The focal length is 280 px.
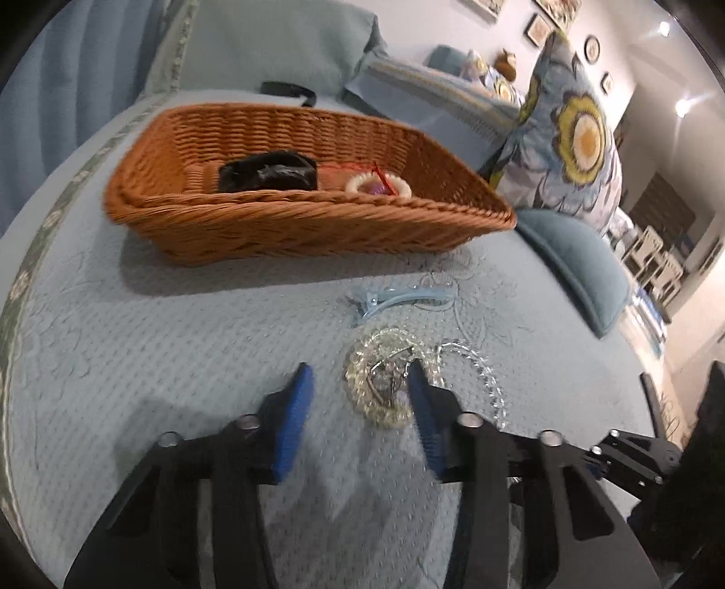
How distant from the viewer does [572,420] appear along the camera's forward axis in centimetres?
16.2

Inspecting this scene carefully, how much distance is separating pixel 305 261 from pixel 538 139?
0.434 metres

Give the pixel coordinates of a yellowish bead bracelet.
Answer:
[381,381]

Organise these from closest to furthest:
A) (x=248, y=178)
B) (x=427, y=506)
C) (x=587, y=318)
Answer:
(x=427, y=506) < (x=248, y=178) < (x=587, y=318)

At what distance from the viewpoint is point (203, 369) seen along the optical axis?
114 millimetres

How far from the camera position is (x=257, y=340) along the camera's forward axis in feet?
0.439

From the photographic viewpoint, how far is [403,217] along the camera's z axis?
0.467 feet

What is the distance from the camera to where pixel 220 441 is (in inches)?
2.59

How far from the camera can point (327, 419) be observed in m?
0.119

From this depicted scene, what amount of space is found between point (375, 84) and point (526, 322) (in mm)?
890

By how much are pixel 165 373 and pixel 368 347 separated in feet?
0.356

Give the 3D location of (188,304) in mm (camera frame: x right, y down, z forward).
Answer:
(-95, 3, 132)

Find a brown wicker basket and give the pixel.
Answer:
(290, 227)

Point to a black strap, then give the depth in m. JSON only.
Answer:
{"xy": [288, 89], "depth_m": 0.690}

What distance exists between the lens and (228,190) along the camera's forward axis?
15.2 cm

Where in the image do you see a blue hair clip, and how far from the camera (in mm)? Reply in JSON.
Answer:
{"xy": [399, 297], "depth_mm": 175}

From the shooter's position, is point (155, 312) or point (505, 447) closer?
point (505, 447)

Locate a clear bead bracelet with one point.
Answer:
[480,365]

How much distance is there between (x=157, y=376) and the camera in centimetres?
10.2

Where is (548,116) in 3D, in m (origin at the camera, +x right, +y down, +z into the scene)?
(0.307, -0.302, 0.306)

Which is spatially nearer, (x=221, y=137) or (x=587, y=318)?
(x=221, y=137)

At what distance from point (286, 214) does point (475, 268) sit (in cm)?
19.3
